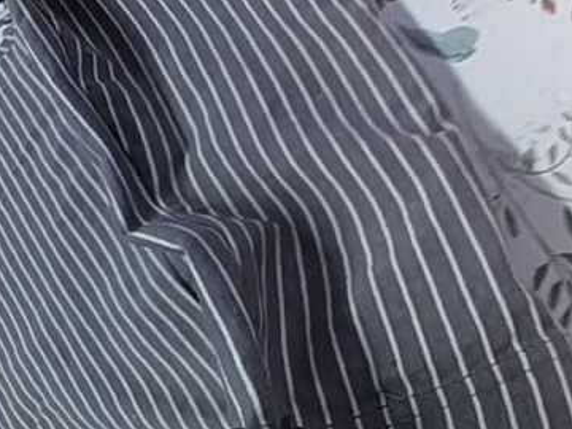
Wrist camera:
1. Which one is less deep in the scene, the surface at (517, 145) or the surface at (235, 57)?
surface at (517, 145)
2. How far does the surface at (421, 108) lie from the point of view of this shot? I need it in inches.
6.2
3. Which sits in front relative to the camera, the surface at (569, 77) or the surface at (145, 386)?
surface at (569, 77)
